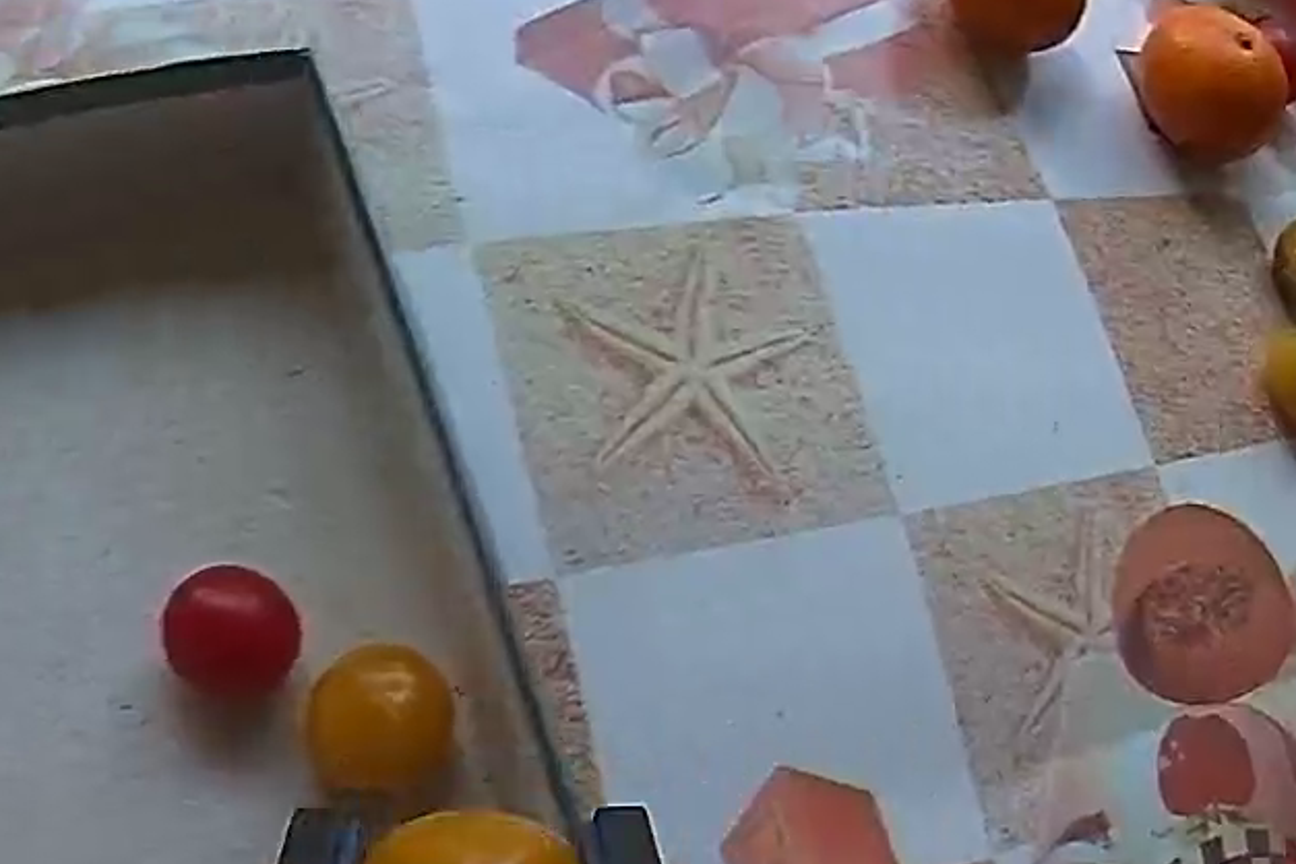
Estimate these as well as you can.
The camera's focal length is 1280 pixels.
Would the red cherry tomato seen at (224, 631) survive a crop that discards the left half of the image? no
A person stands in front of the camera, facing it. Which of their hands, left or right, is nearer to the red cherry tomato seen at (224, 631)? right
